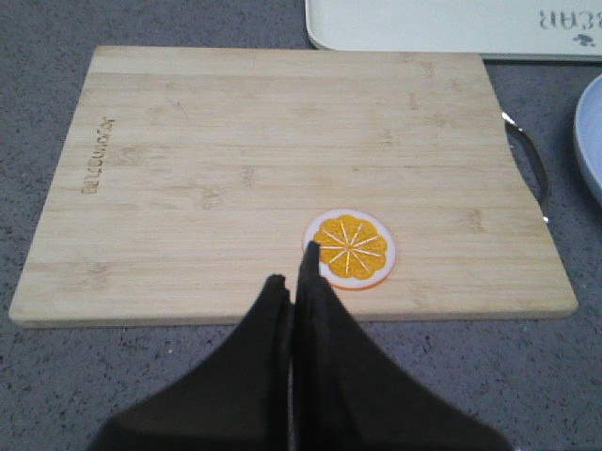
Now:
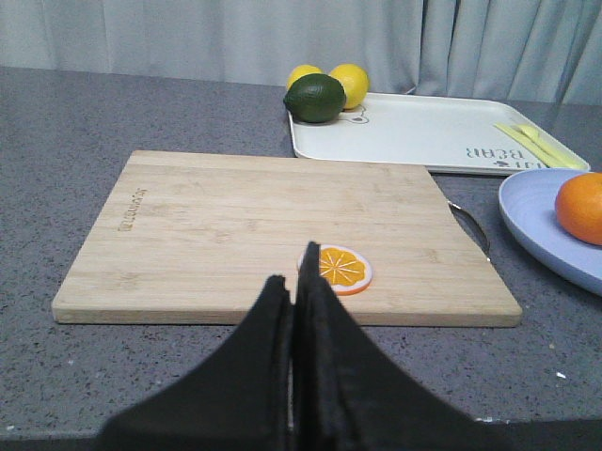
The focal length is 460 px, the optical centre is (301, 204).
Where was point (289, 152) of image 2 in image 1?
[301, 32]
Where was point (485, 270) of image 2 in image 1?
[541, 240]
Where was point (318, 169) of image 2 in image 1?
[336, 70]
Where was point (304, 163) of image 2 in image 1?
[319, 58]
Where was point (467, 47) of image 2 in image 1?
out of view
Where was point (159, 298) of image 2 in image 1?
[134, 302]
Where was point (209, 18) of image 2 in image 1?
out of view
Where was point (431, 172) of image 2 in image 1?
[488, 62]
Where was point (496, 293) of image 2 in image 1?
[549, 279]
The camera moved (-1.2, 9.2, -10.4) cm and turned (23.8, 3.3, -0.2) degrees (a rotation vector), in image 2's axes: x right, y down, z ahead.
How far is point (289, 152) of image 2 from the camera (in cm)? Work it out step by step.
Same point in image 1: (301, 32)
Lens distortion: small
With the camera's turn undone = (301, 32) rotated by (-23.8, -3.3, 0.2) degrees = (275, 230)
Shift in y = 230 − 152 = 78 px
Pixels from centre = 230 − 204 = 26 px
Depth = (focal length × move down − pixels from centre × move ahead) ÷ shift = (460 × 9.2 − 26 × (-10.4)) ÷ 78 = (4232 − (-270.4)) ÷ 78 = 4502.4 ÷ 78 = 57.7 cm
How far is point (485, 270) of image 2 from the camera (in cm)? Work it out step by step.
Same point in image 1: (541, 240)
Lens distortion: small
With the camera's turn undone = (541, 240) rotated by (-23.8, -3.3, 0.2) degrees = (536, 448)
Shift in y = 448 − 270 = 178 px
Pixels from centre = 448 − 204 = 244 px
Depth = (focal length × move down − pixels from centre × move ahead) ÷ shift = (460 × 9.2 − 244 × (-10.4)) ÷ 178 = (4232 − (-2537.6)) ÷ 178 = 6769.6 ÷ 178 = 38.0 cm
